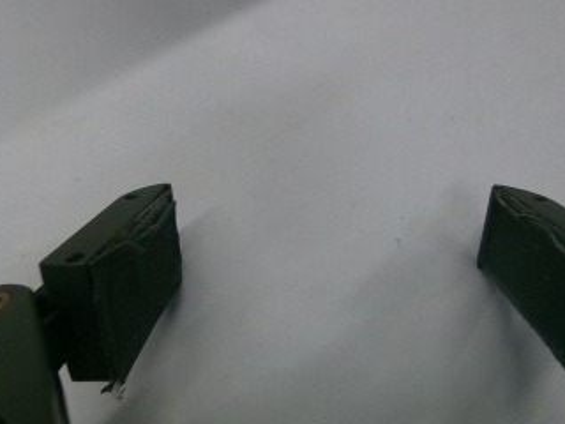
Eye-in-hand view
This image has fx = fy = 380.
[request] Determine whether the spot at column 233, row 227 is located at a distance greater than 2 in from the camera. True or false?
[reply] True
[request] Determine whether the spot at column 20, row 98 is located at a distance greater than 10 in from the camera. True or false?
[reply] False
[request] Determine whether the spot at column 378, row 234 is located at a distance greater than 2.2 in from the camera. True or false?
[reply] True
[request] Determine whether the spot at column 256, row 186 is located at a distance greater than 8.5 in from the camera. True or false?
[reply] False
[request] Determine whether the spot at column 539, row 20 is located at a distance greater than 8 in from the camera. True or false?
[reply] False
[request] Determine whether the spot at column 406, row 55 is located at a distance greater than 2.3 in from the camera. True or false?
[reply] True
[request] How distant is the spot at column 256, row 186 from the spot at column 233, row 227?
[reply] 0.6 in
